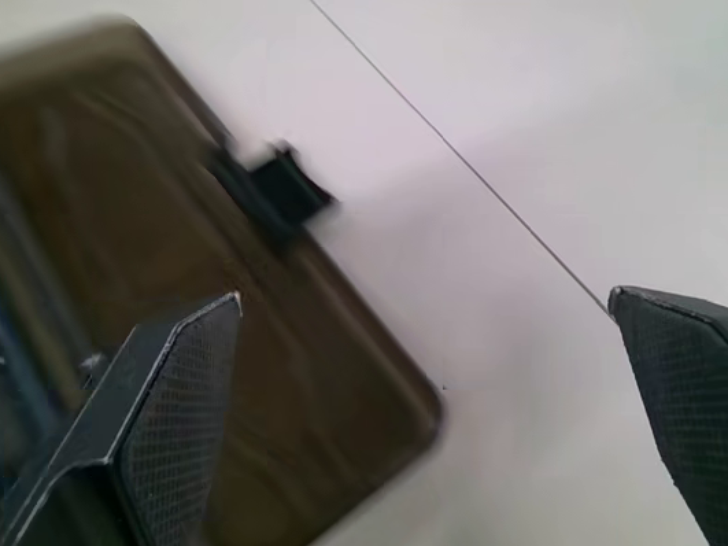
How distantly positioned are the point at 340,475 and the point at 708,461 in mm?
110

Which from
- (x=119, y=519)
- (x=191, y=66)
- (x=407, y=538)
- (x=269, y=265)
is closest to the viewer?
(x=119, y=519)

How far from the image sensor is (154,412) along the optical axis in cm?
6.3

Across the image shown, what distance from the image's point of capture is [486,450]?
0.567 ft

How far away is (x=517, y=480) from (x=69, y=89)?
22.3 cm

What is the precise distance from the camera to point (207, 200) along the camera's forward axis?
20.1cm

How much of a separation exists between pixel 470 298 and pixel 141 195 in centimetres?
12.8

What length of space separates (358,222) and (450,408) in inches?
3.14

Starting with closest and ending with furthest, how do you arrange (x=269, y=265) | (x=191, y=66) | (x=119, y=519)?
(x=119, y=519) → (x=269, y=265) → (x=191, y=66)

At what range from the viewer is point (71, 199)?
190mm

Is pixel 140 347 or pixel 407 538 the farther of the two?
pixel 407 538

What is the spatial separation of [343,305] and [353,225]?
37 millimetres

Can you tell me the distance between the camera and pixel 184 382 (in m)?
0.073

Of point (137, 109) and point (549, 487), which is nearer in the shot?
point (549, 487)

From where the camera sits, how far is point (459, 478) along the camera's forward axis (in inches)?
6.60

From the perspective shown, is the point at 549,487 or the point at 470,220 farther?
the point at 470,220

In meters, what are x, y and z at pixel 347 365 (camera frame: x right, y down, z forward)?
(-0.006, 0.031, 0.182)

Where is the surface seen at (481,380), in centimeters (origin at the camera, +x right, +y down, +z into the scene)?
(4.0, 3.7, 18.7)

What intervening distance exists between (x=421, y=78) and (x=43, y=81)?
16.9cm

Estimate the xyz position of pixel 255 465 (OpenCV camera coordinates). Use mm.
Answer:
(-32, 57, 159)

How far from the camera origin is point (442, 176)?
0.238 meters

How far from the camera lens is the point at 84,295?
0.172 meters

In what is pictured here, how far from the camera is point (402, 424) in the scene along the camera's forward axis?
0.175 m
